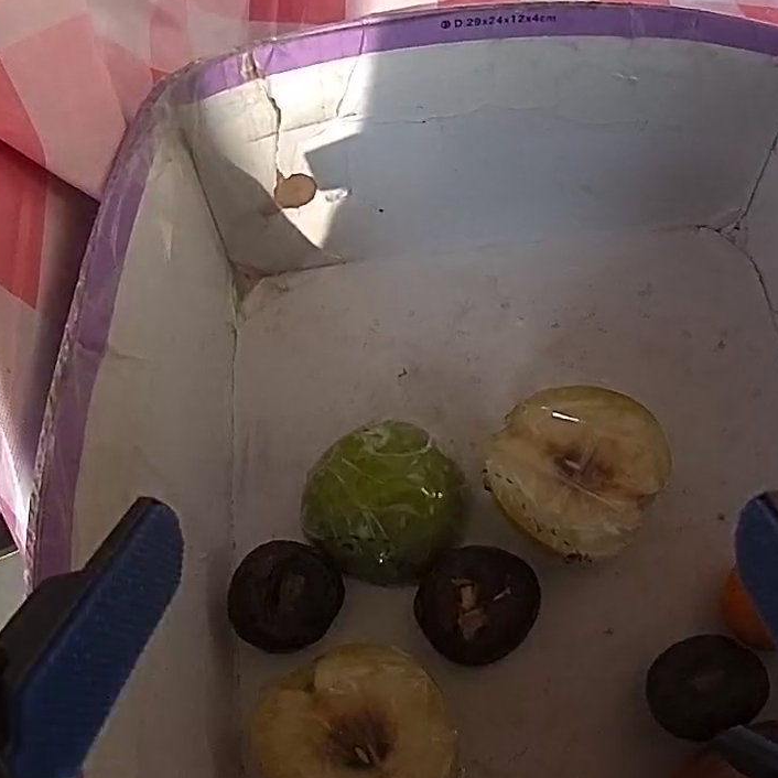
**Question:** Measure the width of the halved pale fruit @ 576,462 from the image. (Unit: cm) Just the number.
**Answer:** 5.6

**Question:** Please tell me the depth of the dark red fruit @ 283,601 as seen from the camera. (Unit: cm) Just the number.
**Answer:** 21.0

